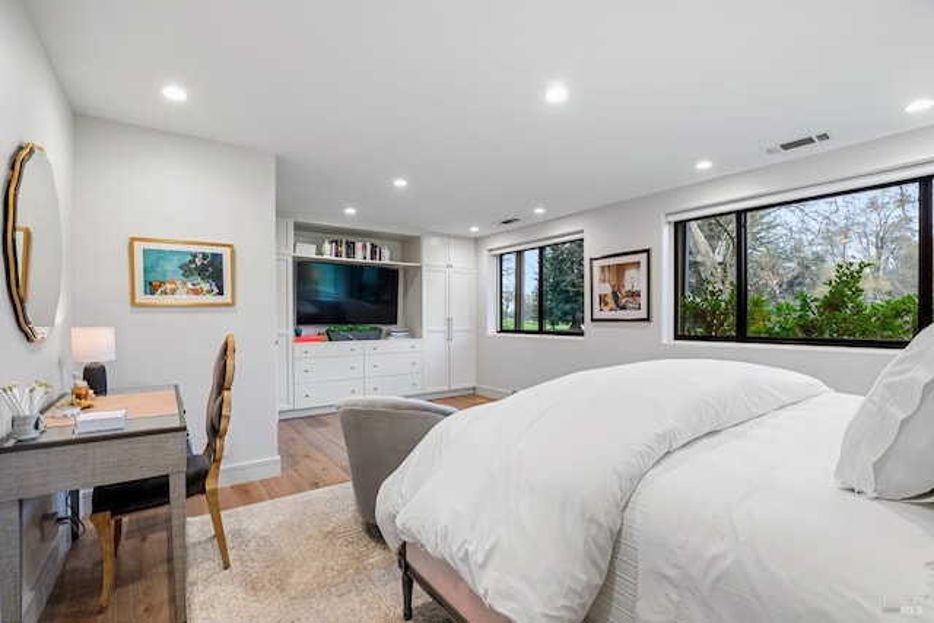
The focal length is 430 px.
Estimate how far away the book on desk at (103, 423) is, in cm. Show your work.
Endpoints: (74, 424), (126, 418)
True size ≈ 19.2 cm
Size in the image = √((126 − 74)² + (424 − 418)²) = 52 px
Depth = focal length × true size ÷ size in the image = 430 × 19.2 ÷ 52 = 158.8 cm
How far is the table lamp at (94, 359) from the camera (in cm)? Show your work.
Endpoints: (96, 326), (96, 395)
True size ≈ 36.3 cm
Size in the image = 395 − 326 = 69 px
Depth = focal length × true size ÷ size in the image = 430 × 36.3 ÷ 69 = 226.2 cm
